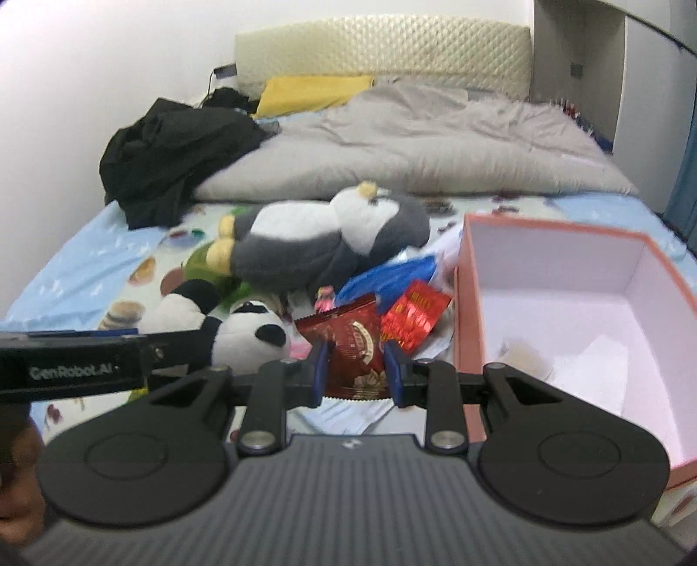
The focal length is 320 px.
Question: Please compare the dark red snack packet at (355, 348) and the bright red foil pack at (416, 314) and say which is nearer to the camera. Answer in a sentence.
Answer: Between the dark red snack packet at (355, 348) and the bright red foil pack at (416, 314), the lens is nearest to the dark red snack packet.

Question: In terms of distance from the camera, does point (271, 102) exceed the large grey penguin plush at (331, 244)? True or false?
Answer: True.

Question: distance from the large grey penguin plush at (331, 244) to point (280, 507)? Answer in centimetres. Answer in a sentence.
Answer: The estimated distance from point (280, 507) to the large grey penguin plush at (331, 244) is 40.9 centimetres.

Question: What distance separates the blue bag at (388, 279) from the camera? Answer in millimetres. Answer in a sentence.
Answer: In this image, the depth of the blue bag at (388, 279) is roughly 391 millimetres.

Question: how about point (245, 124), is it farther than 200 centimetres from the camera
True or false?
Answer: False.

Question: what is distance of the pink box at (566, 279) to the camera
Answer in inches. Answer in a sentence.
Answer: The z-distance from the camera to the pink box at (566, 279) is 16.4 inches.

